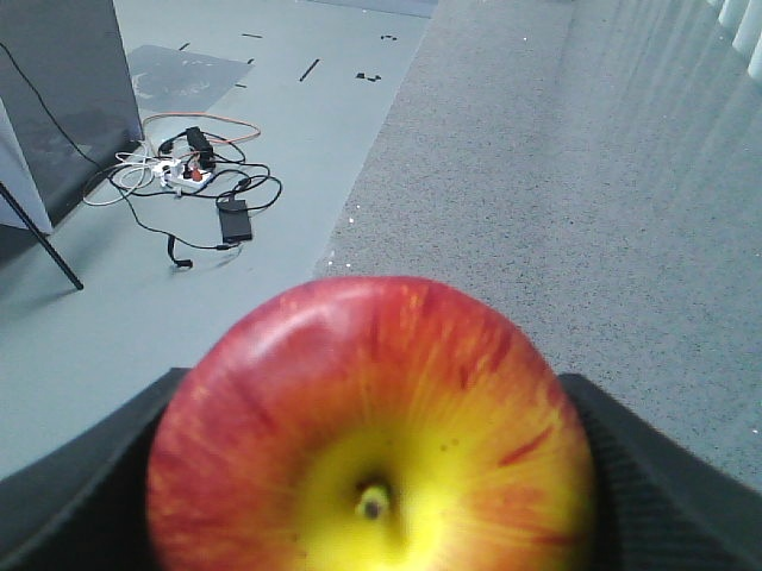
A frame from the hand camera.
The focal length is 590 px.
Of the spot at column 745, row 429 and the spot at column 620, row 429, the spot at column 745, row 429 is lower.
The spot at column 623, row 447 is 39.8 centimetres above the tabletop.
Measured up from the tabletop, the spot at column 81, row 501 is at 40.0 centimetres.
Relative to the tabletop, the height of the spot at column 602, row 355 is 0.0 centimetres.
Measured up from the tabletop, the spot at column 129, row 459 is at 39.2 centimetres.
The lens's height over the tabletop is 47.5 centimetres.
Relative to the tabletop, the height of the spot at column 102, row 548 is 39.0 centimetres.
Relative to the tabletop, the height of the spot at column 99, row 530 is 39.3 centimetres.
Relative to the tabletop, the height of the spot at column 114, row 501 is 39.2 centimetres.
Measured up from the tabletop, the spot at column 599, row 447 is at 39.3 centimetres.
